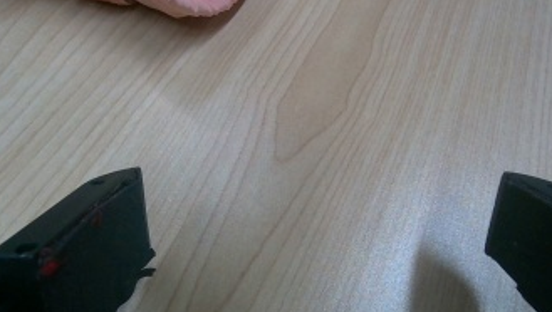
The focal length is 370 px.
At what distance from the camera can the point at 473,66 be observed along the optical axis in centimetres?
14.6

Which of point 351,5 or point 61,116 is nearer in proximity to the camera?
point 61,116

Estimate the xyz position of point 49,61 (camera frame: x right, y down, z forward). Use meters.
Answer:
(-0.087, -0.036, 0.143)

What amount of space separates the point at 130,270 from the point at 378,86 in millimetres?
106

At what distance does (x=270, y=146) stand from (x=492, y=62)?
99 millimetres

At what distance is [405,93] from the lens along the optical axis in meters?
0.137

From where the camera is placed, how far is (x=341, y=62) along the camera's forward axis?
0.145 metres

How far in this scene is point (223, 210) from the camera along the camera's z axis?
110mm

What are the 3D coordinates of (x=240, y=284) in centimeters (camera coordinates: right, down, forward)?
(-1.0, 3.5, 9.8)

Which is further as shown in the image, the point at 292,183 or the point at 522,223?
the point at 292,183

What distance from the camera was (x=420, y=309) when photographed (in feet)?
0.310

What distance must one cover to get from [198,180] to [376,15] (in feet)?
0.353

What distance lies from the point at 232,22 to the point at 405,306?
0.127m

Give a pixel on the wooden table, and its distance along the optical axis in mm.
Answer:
[348,98], 135 mm

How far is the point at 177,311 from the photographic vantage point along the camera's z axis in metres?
0.094

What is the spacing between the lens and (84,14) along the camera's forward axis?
15.8 centimetres

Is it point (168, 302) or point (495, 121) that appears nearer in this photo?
point (168, 302)

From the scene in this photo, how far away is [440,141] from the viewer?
0.410 feet
